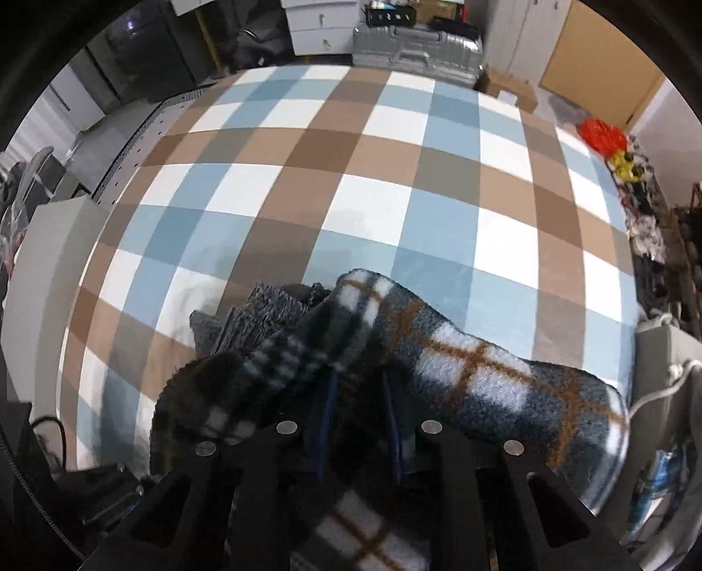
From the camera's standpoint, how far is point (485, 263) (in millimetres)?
201

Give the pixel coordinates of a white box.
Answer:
(48, 245)

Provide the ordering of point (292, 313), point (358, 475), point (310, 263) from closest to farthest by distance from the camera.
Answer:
point (358, 475) < point (292, 313) < point (310, 263)

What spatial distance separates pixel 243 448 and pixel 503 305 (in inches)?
7.81

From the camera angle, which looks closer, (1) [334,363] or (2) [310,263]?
(1) [334,363]

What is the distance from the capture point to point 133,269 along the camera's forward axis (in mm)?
198

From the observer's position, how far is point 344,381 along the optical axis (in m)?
0.111

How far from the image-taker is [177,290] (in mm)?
192

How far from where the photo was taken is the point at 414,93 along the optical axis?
10.10 inches

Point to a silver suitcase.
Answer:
(417, 44)

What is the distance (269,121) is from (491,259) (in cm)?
27.8

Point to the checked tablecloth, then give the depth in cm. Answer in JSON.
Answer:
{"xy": [351, 175], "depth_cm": 22.2}

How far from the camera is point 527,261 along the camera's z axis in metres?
0.202

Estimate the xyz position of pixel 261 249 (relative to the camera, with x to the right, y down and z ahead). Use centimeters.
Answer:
(-7.9, -4.4, 20.2)

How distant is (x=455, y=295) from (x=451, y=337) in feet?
0.286

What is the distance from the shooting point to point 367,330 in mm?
116

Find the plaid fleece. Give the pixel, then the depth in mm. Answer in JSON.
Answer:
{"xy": [474, 369], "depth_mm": 109}

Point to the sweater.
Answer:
(263, 307)

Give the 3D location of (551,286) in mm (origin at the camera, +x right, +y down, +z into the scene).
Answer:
(170, -16, 196)

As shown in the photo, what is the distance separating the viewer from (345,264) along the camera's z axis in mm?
199

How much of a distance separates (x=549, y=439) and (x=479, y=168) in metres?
0.241

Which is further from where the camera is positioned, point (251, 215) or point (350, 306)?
point (251, 215)
